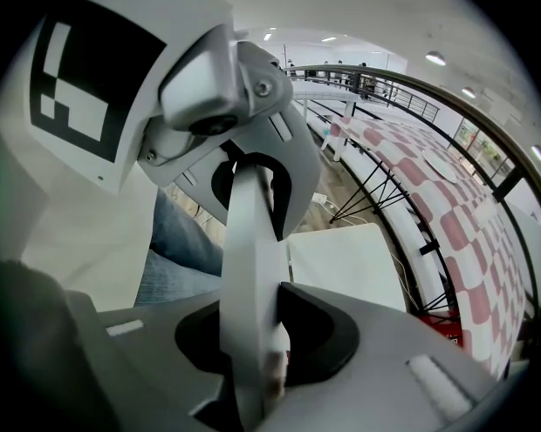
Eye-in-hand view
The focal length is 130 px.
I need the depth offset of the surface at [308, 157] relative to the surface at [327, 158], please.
approx. -1348 millimetres

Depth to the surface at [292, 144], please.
approx. 64 millimetres

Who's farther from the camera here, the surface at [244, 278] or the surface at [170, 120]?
the surface at [244, 278]

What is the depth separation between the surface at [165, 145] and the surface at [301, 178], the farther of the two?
approx. 30 millimetres

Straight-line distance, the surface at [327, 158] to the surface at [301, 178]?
approx. 1631 millimetres

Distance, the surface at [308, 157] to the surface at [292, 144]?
approx. 12 millimetres

